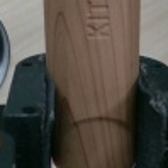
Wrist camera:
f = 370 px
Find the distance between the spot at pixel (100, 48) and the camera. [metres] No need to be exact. 0.09 metres.
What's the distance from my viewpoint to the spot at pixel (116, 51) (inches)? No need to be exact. 3 inches.
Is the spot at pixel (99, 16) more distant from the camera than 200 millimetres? No.
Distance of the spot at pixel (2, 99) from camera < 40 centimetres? Yes.
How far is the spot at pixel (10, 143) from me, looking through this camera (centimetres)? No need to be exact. 7 centimetres.
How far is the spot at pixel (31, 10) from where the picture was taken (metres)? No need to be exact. 0.32 metres.
